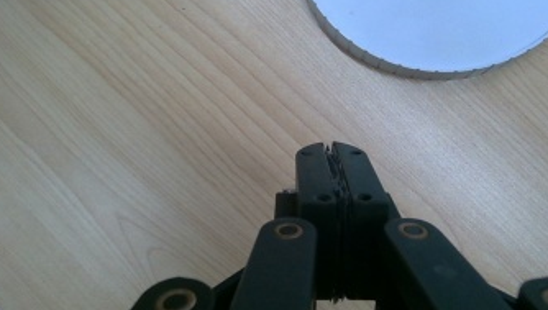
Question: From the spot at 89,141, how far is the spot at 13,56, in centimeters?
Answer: 7.9 cm

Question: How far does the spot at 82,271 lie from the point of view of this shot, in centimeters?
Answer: 23.3 cm

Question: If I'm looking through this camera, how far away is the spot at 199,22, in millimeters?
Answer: 225 mm

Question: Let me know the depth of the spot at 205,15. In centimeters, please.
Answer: 22.4 cm

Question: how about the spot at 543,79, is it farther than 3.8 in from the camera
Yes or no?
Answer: yes

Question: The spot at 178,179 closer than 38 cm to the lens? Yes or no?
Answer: yes

